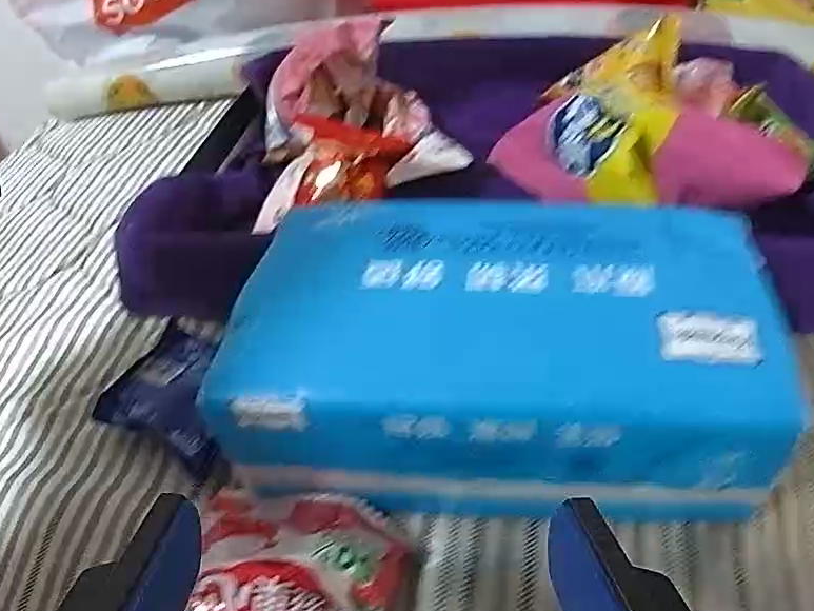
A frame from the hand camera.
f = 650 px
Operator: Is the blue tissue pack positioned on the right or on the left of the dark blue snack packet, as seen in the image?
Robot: Right.
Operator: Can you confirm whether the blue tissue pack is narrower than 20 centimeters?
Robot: Yep.
